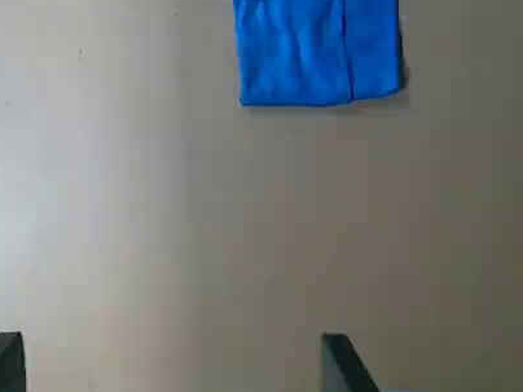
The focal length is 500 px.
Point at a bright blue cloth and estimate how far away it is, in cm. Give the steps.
Pixel: (319, 31)
Endpoints: (234, 19), (396, 7)
Apparent span = √((396 - 234)² + (19 - 7)²) = 162 px
True span ≈ 17.1 cm
Distance = focal length × true span / apparent span = 500 × 17.1 / 162 = 52.8 cm
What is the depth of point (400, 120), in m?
0.55
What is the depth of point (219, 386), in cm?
63.0
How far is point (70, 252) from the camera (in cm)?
61.8
